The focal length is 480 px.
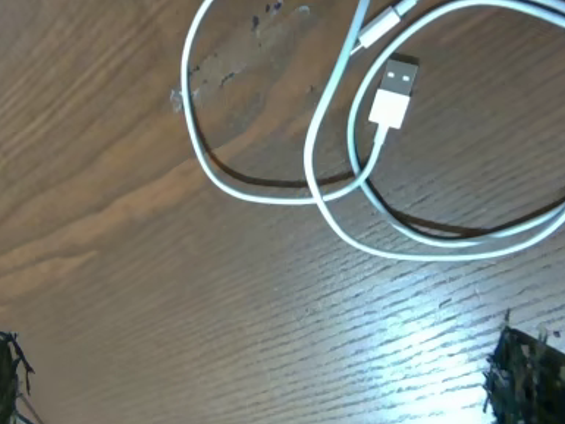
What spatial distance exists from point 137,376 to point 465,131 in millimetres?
238

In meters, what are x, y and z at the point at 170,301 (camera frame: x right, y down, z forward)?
(-0.065, 0.052, 0.272)

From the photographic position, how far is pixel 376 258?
0.223 m

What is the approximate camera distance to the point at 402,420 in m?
0.241

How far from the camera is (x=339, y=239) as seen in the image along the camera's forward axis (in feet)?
0.743

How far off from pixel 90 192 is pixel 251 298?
11.4cm

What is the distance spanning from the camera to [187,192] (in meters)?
0.249

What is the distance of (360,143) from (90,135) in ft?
0.496

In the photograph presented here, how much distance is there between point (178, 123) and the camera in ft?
0.785

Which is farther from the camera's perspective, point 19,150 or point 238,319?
point 19,150

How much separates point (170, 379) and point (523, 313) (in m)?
0.196

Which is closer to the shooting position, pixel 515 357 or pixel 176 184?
pixel 515 357

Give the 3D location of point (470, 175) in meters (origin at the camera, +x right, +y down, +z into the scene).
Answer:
(0.076, -0.015, 0.200)

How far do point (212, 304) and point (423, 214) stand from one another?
123mm

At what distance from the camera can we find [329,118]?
0.213 meters

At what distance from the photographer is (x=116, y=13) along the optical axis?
234 millimetres

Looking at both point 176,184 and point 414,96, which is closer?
point 414,96

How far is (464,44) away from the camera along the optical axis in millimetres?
188

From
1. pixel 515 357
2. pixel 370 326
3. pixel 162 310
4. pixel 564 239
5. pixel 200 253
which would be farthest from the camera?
pixel 162 310

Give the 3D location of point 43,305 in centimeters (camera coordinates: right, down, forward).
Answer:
(-16.3, 6.4, 31.2)

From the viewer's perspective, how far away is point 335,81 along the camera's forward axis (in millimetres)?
207

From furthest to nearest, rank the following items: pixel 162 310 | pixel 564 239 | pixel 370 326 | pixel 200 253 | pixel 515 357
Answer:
pixel 162 310
pixel 200 253
pixel 370 326
pixel 564 239
pixel 515 357

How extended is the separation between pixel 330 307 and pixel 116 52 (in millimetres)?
170
